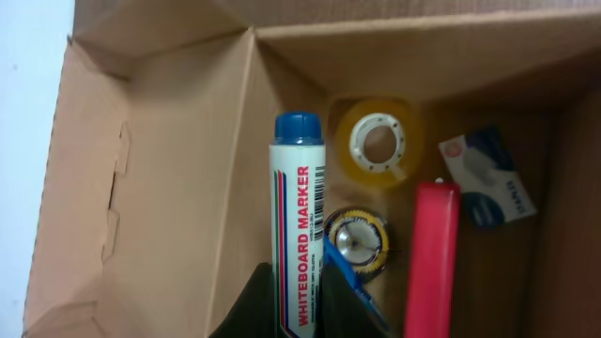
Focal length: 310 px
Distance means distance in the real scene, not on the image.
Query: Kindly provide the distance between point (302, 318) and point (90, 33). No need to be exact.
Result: 0.20 meters
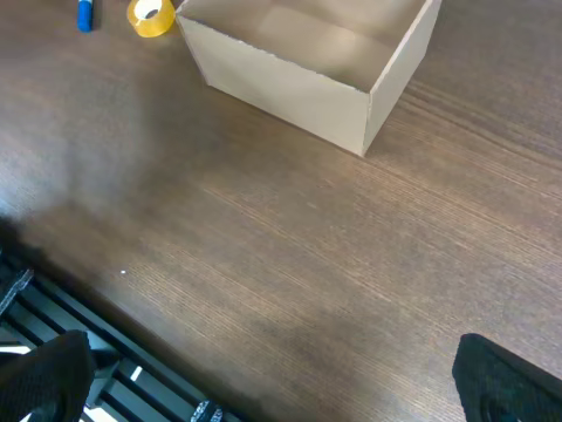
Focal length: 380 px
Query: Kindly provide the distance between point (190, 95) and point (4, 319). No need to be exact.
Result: 0.30 meters
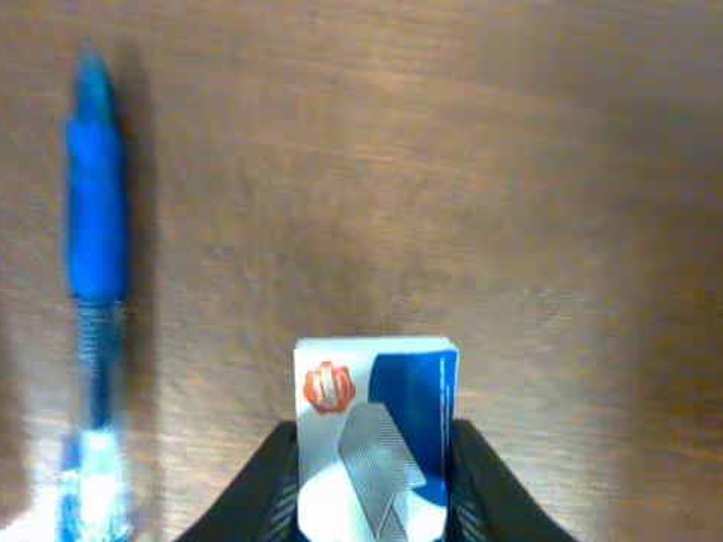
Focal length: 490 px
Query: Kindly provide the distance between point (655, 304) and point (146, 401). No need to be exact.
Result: 0.13 meters
